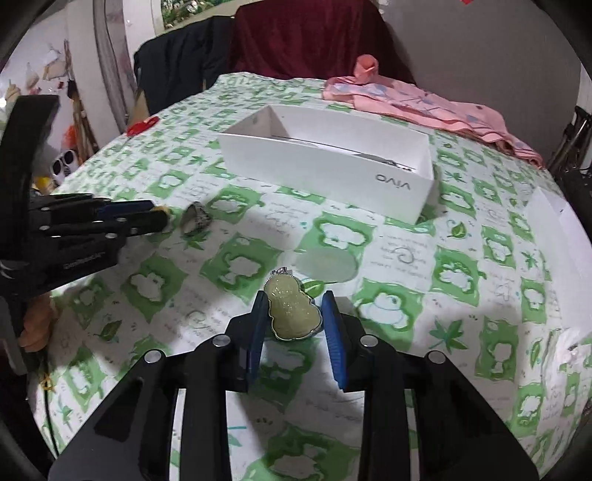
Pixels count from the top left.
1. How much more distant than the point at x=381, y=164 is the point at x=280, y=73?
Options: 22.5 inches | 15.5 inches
15.5 inches
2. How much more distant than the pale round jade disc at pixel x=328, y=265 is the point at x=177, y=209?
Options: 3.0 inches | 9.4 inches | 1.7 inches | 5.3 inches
1.7 inches
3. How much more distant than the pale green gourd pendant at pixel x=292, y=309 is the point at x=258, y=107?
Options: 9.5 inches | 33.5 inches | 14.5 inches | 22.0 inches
9.5 inches
